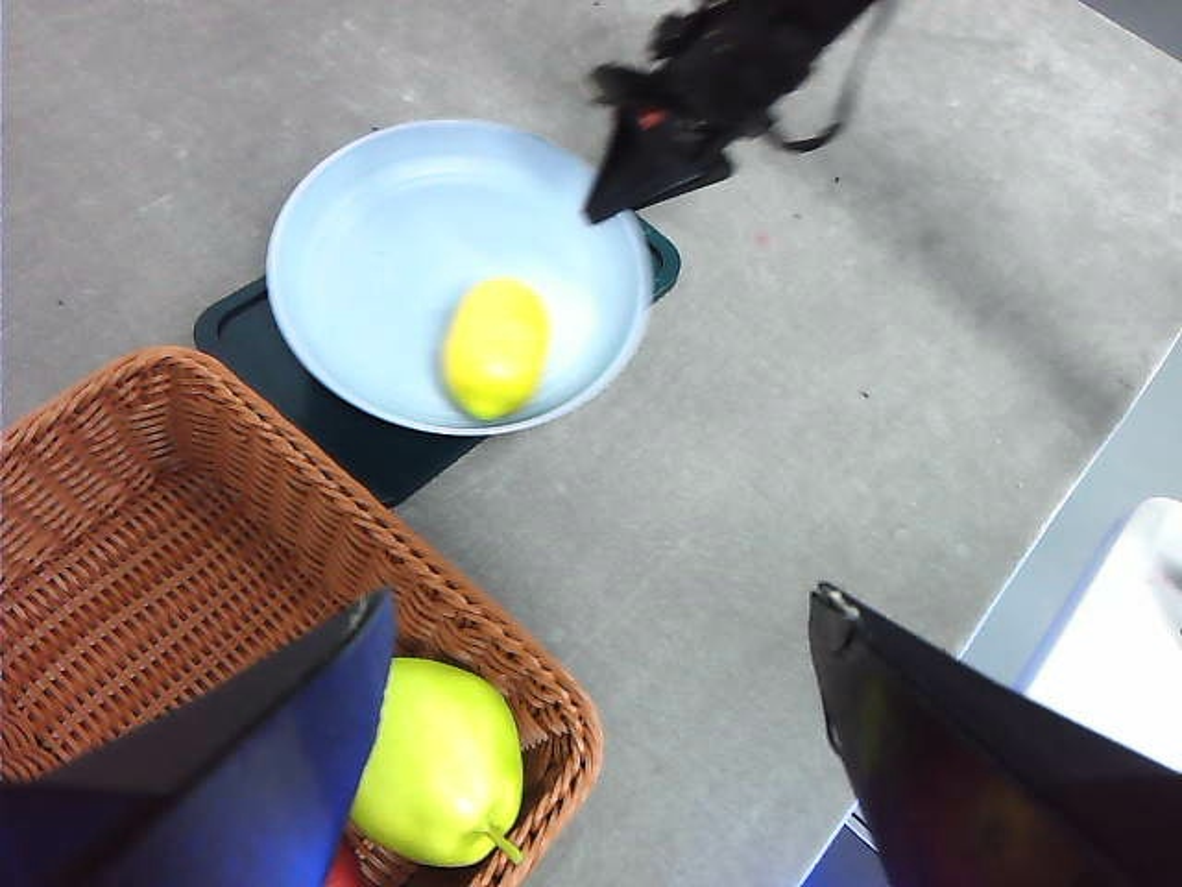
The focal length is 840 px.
Query: what depth is the lemon at
Reply in plain English.
Result: It's about 44 centimetres away.
Query: How far into the scene is the brown woven wicker basket, counting from the camera? Reply in plain English.
Result: The camera is 41 centimetres from the brown woven wicker basket.
Query: gripper aperture needed for the lemon? Reply in plain English.
Result: Just about 6 centimetres.
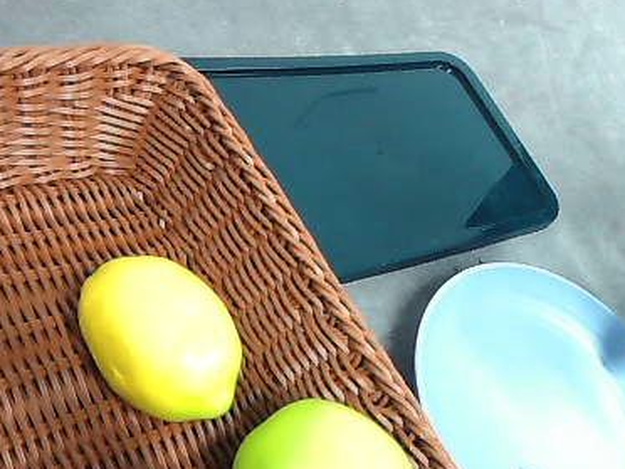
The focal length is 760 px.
Query: what depth is the wicker basket at
Reply in plain English.
Result: It's about 35 centimetres away.
Query: How far into the scene is the lemon, counting from the camera? Reply in plain English.
Result: The camera is 29 centimetres from the lemon.
